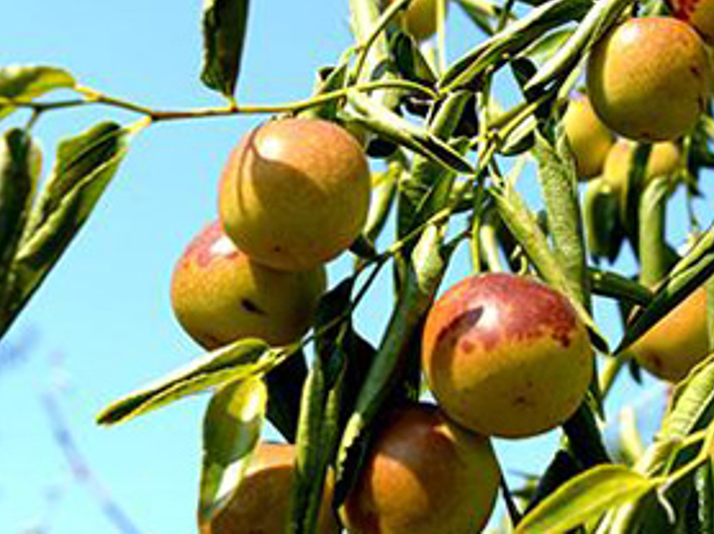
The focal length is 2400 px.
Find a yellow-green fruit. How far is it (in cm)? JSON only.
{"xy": [507, 355], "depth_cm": 43.4}
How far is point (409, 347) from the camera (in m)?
0.460
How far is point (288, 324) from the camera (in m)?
0.465
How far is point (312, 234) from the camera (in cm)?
44.4
